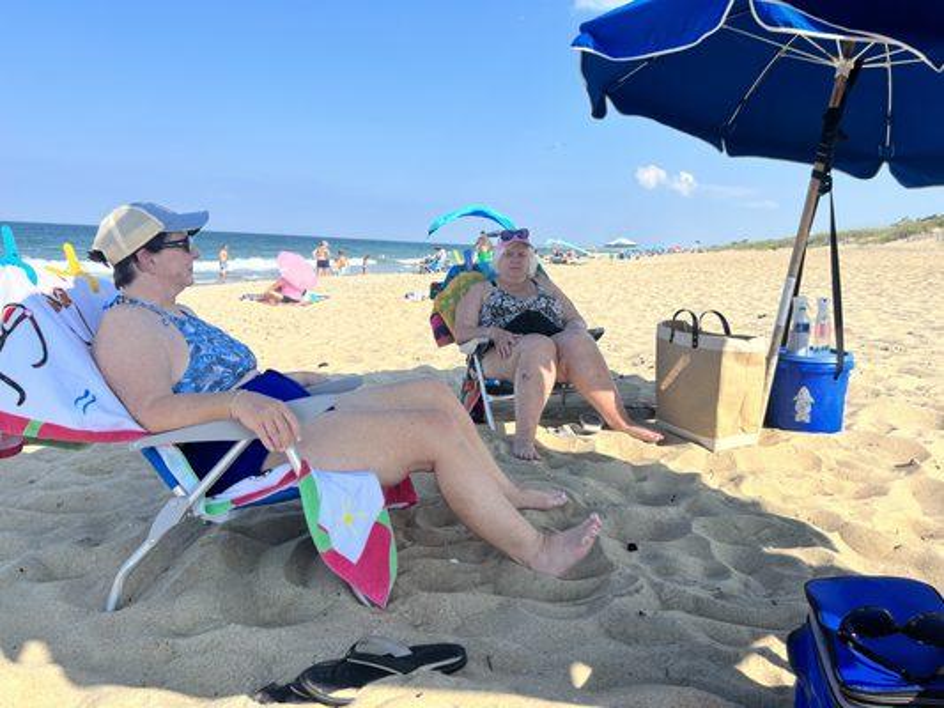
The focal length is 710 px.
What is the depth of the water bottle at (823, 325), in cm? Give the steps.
Opposite edges: (824, 297), (821, 348)
Actual size ≈ 26.9 cm
Size in pixels = √((824 - 821)² + (348 - 297)²) = 51 px
Distance from the camera = focal length × actual size / size in pixels = 710 × 26.9 / 51 = 374.5 cm
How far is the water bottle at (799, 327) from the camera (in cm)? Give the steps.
Opposite edges: (801, 295), (797, 353)
Actual size ≈ 29.0 cm
Size in pixels = √((801 - 797)² + (353 - 295)²) = 58 px
Distance from the camera = focal length × actual size / size in pixels = 710 × 29.0 / 58 = 355.0 cm
